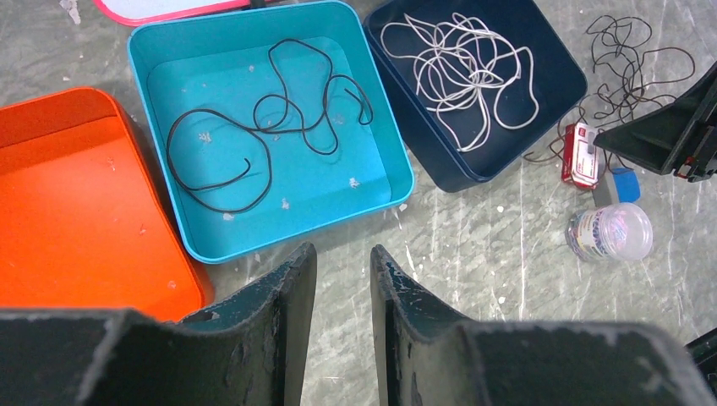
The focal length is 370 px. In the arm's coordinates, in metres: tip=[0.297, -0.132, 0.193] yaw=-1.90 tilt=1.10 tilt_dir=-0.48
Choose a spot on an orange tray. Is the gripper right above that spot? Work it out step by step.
Orange tray: pixel (93, 254)
Where the gripper would land: (291, 262)
Gap right in the picture ~ -0.154 m
Gap up in the picture ~ 0.002 m
Picture right, in the arm's axes = (cos(yaw), sin(yaw)) = (cos(-1.90), sin(-1.90)) = (-0.323, -0.946)
Picture up, in the arm's axes = (-sin(yaw), cos(yaw)) = (0.946, -0.323)
Move = gap right * picture right + gap up * picture up = -0.154 * (-0.323, -0.946) + 0.002 * (0.946, -0.323) = (0.052, 0.145) m
Target = tip + move = (0.297, -0.132) + (0.052, 0.145) = (0.349, 0.013) m
Distance to move = sqrt(0.052**2 + 0.145**2) = 0.154 m
Lined up (within 0.02 m)? 0.154 >= 0.02, so no
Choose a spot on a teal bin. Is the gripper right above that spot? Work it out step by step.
Teal bin: pixel (198, 57)
Where the gripper would land: (291, 262)
Gap right in the picture ~ -0.093 m
Gap up in the picture ~ 0.179 m
Picture right, in the arm's axes = (cos(yaw), sin(yaw)) = (cos(-1.90), sin(-1.90)) = (-0.323, -0.946)
Picture up, in the arm's axes = (-sin(yaw), cos(yaw)) = (0.946, -0.323)
Move = gap right * picture right + gap up * picture up = -0.093 * (-0.323, -0.946) + 0.179 * (0.946, -0.323) = (0.199, 0.030) m
Target = tip + move = (0.297, -0.132) + (0.199, 0.030) = (0.496, -0.102) m
Distance to move = sqrt(0.199**2 + 0.030**2) = 0.201 m
Lined up (within 0.02 m)? 0.201 >= 0.02, so no
